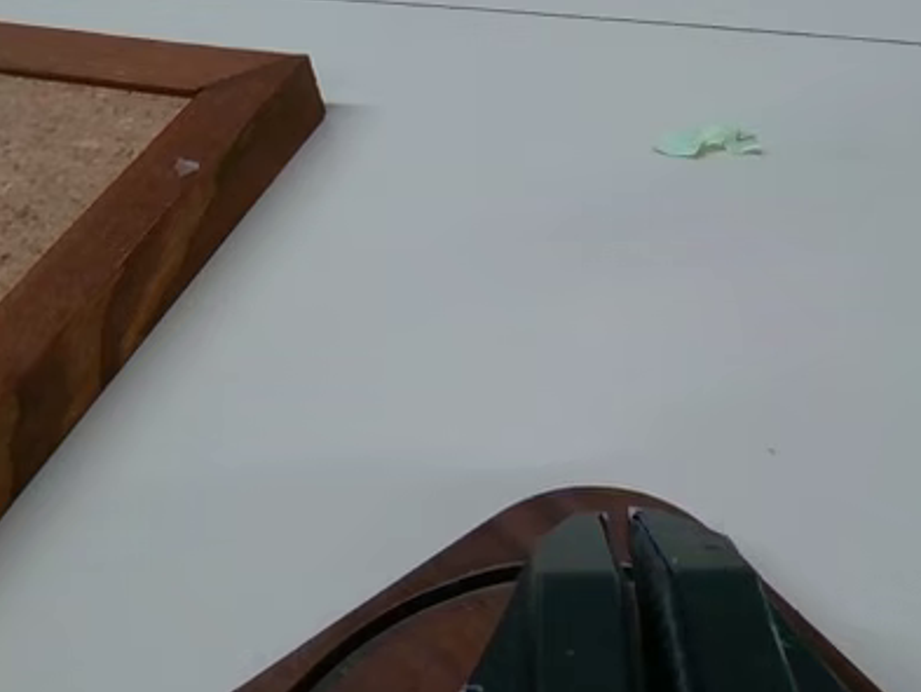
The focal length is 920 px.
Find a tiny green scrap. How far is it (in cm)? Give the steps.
Position in the image: (715, 137)
Edge pixels: (654, 145), (755, 137)
Span in pixels = √((755 - 654)² + (145 - 137)²) = 101 px
Physical span ≈ 2.2 cm
Distance from the camera = focal length × physical span / span in pixels = 920 × 2.2 / 101 = 20.0 cm
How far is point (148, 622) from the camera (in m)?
0.137
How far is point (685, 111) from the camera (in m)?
0.205
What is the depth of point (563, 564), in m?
0.081
